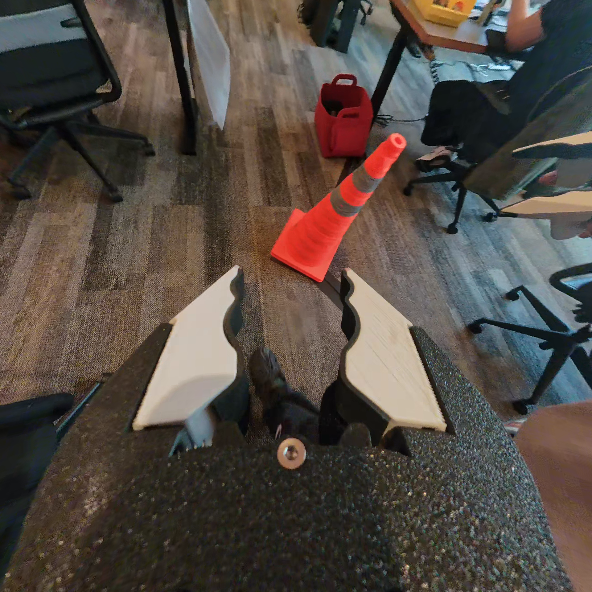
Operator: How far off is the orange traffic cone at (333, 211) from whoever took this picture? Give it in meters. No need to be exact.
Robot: It's roughly 0.90 meters from the lens.
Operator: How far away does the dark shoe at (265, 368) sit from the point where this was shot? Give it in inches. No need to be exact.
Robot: Around 38 inches.
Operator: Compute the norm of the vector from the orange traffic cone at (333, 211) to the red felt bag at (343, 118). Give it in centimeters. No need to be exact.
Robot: roughly 100 centimeters
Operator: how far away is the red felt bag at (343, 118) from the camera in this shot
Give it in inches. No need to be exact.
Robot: I'd estimate 59 inches.
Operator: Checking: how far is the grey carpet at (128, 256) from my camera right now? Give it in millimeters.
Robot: I'd say 1144 millimeters.
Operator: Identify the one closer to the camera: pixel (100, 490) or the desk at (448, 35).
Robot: Pixel (100, 490) is nearer the lens.
